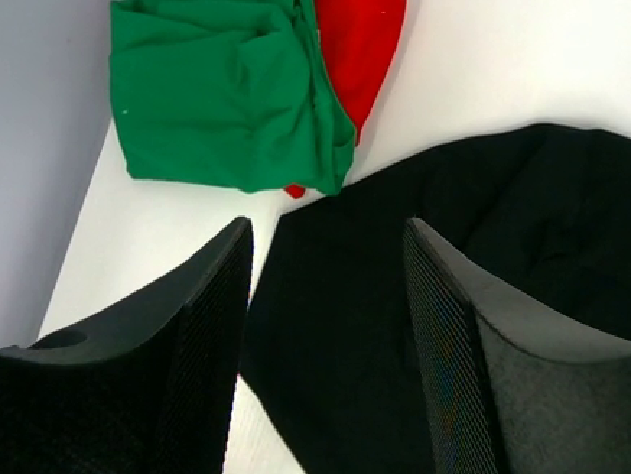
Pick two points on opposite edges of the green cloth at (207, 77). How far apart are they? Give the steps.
Actual span ≈ 19.6 cm
Edges: (111, 93), (323, 58)
Span in the image = √((323 - 111)² + (93 - 58)²) = 215 px
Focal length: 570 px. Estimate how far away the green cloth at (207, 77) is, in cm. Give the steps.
Depth = focal length × actual span / span in the image = 570 × 19.6 / 215 = 52.0 cm
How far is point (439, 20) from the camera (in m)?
0.507
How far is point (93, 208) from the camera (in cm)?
56.2
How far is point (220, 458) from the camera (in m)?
0.109
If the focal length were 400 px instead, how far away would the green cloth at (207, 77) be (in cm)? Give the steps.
Depth = focal length × actual span / span in the image = 400 × 19.6 / 215 = 36.5 cm
